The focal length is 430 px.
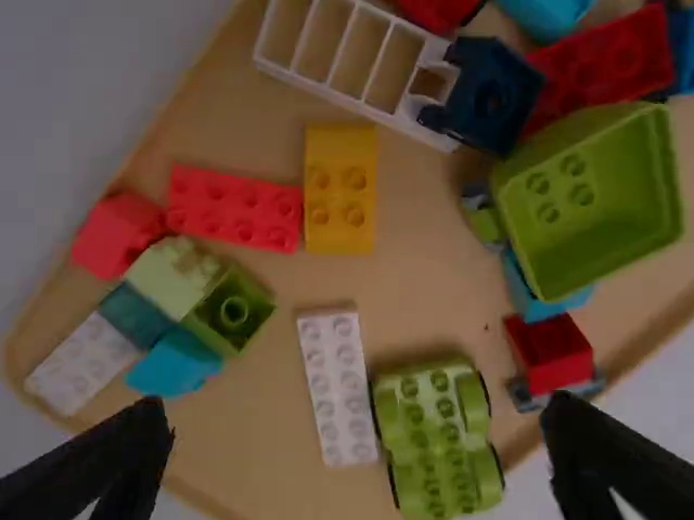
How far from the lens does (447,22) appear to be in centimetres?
16.8

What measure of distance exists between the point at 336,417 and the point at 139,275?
0.13m

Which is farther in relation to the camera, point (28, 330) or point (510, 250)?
point (28, 330)

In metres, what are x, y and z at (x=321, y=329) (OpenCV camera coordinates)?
(-0.019, 0.035, 0.225)

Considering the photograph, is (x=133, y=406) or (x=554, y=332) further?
(x=554, y=332)

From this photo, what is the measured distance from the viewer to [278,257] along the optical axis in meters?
0.22

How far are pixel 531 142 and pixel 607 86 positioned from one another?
4.3cm

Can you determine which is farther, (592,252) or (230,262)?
(230,262)

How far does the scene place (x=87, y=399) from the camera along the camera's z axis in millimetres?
239

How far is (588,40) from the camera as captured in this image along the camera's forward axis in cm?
16.9

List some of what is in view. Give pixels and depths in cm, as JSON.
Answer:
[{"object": "green tub-shaped block", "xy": [586, 200], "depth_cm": 17.6}, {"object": "red block", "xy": [235, 207], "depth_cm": 20.0}, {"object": "white block", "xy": [337, 389], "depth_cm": 23.6}, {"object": "yellow block", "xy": [339, 190], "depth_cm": 19.0}]

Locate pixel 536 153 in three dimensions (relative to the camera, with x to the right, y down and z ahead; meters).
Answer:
(0.067, -0.041, 0.157)

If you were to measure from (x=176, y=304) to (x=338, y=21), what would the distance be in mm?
146

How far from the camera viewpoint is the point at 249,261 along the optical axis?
220 millimetres

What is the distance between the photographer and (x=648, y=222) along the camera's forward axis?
175 mm

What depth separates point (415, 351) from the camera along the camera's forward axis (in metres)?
0.23

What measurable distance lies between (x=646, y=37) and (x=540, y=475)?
24.7cm

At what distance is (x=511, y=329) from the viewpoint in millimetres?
222
